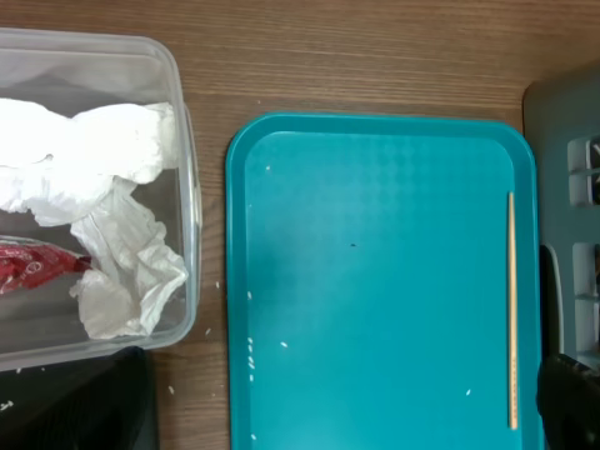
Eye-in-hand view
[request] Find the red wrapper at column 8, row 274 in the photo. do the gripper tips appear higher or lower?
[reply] The gripper tips are lower in the photo.
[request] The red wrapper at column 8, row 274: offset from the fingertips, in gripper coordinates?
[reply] You'd move 20.5 centimetres to the left, 6.1 centimetres down and 13.5 centimetres forward.
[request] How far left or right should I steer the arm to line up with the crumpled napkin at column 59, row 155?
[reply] Something like 20.5 centimetres to the left.
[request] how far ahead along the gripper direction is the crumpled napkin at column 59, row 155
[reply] Approximately 20.9 centimetres.
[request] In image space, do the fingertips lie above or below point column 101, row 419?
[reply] The fingertips appear above point column 101, row 419 in the image.
